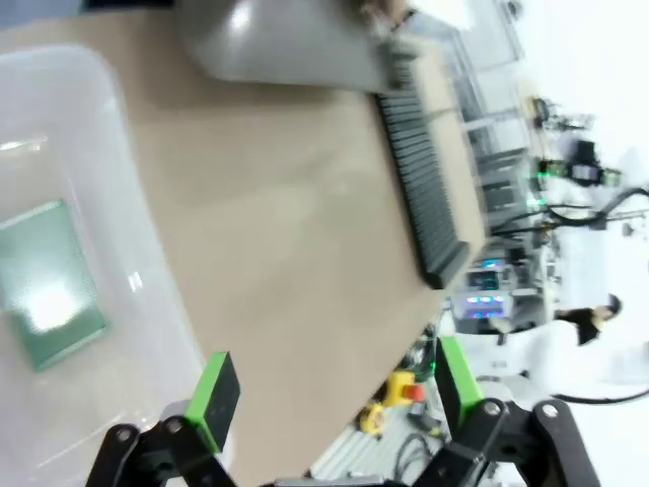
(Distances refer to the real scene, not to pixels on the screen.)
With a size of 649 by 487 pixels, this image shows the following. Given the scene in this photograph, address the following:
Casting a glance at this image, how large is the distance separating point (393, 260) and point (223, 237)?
1.096ft

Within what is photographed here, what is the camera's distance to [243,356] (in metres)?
0.385

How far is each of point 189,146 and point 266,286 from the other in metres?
0.178

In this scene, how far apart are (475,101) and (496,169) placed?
1.325 meters

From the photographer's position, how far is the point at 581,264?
2212 mm

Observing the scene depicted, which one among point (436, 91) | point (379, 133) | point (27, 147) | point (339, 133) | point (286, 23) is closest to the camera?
point (27, 147)

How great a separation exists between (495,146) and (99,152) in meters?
3.758

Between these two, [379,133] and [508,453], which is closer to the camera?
[508,453]

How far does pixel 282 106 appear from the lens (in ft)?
1.497

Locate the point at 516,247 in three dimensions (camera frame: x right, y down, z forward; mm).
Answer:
(1406, -13, 2442)

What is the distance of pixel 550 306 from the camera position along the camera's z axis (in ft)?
7.751

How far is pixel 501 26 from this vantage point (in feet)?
9.196

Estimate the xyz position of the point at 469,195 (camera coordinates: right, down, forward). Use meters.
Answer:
(0.386, -0.143, 0.924)

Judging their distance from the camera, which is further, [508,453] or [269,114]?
[269,114]

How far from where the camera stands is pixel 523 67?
9.217ft

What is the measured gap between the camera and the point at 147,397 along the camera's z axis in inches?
11.64

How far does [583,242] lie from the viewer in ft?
7.190

